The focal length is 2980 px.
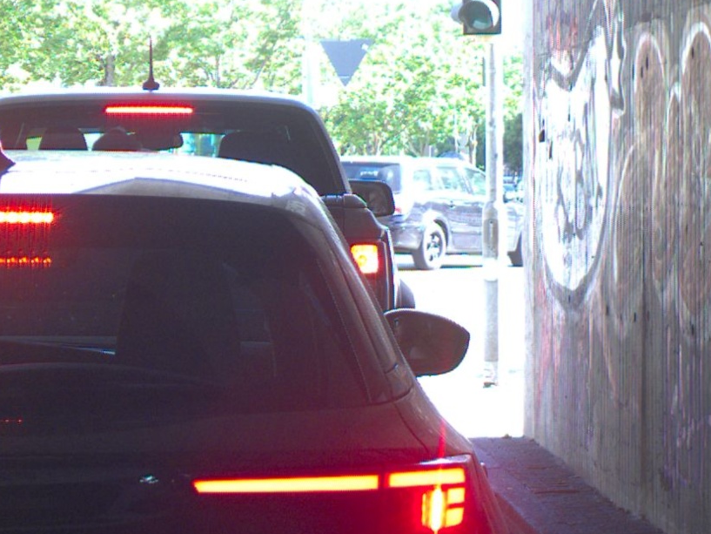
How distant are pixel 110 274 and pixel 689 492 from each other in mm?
7079

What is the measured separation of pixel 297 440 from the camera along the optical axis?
4.46 meters

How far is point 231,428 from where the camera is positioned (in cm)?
439

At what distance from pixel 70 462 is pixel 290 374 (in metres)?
0.43

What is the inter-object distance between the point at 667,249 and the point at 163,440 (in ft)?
25.7

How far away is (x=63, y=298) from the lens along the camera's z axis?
4.70 metres

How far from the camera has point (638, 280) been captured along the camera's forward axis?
503 inches

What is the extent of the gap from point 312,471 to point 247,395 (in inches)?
9.3

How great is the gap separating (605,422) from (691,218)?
8.04ft

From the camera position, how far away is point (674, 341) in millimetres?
11906

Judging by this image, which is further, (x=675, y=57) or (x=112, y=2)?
(x=112, y=2)

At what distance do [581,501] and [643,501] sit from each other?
42 centimetres

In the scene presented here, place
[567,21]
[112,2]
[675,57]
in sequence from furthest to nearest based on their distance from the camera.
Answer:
[112,2], [567,21], [675,57]

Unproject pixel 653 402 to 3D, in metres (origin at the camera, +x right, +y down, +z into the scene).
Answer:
(1.23, 0.55, 12.36)

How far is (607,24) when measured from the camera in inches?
541

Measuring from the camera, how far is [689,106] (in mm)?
11467

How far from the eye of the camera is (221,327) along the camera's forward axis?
4.66m

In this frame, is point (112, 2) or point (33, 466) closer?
point (33, 466)

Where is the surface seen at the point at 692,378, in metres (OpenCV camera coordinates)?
(1.29, 0.42, 11.48)

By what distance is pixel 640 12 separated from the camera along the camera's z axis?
1279 cm

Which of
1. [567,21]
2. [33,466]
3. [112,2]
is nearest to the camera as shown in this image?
[33,466]

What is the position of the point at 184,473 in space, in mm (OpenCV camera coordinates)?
(-251, 303, 4399)
